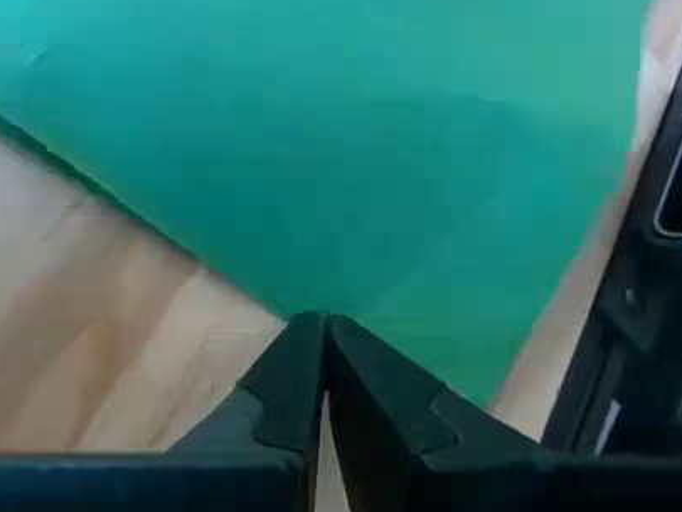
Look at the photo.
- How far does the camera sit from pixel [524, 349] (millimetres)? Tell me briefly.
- Somewhere near 144 millimetres.
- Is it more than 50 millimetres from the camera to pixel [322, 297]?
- yes
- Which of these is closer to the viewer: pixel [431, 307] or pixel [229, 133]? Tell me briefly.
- Pixel [229, 133], by the look of it.
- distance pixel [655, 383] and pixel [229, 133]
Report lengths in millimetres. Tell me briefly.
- Looks like 124 millimetres.
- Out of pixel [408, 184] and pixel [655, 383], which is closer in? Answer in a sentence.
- Pixel [408, 184] is closer to the camera.
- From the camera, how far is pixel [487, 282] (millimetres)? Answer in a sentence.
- That's 137 millimetres.
